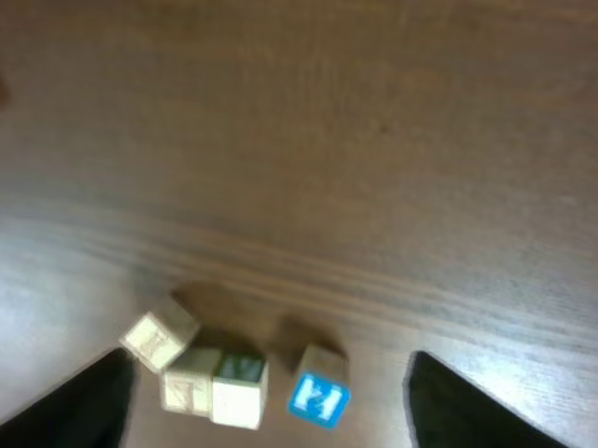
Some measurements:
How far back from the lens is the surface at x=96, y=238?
256 millimetres
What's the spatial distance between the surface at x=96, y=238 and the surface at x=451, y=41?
238 millimetres
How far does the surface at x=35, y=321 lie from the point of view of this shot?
279 millimetres
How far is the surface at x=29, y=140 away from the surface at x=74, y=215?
55 millimetres
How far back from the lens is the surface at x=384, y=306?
248 millimetres
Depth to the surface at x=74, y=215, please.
254 millimetres
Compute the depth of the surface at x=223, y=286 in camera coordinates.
256 millimetres
